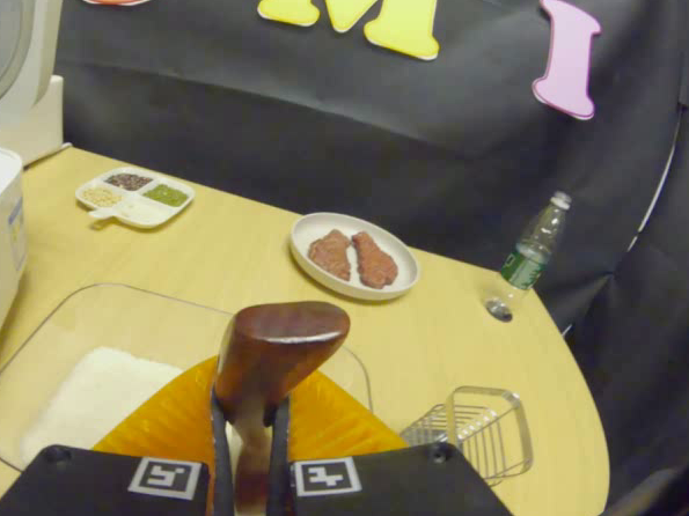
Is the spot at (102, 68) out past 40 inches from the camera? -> nope
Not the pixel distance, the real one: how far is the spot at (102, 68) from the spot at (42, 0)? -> around 20 inches
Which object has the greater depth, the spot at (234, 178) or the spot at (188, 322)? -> the spot at (234, 178)
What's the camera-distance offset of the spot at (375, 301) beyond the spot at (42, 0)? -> around 14 inches
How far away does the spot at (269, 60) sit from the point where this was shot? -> around 23 inches
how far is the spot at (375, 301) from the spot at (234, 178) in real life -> around 16 inches
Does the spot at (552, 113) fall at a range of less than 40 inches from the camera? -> yep
